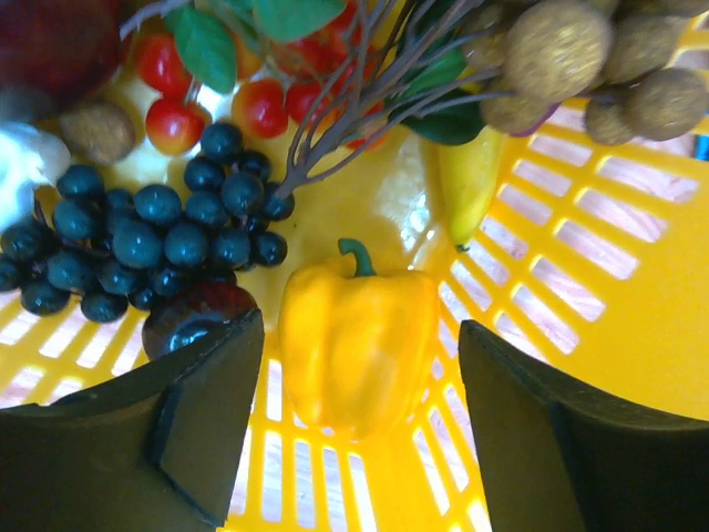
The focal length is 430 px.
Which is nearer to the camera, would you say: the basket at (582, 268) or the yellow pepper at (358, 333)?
The closer one is the basket.
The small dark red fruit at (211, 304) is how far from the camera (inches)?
Depth: 6.8 in.
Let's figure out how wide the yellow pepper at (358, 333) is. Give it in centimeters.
Somewhere near 7.4 cm.
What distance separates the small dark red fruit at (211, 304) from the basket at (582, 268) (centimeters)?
14.5 cm
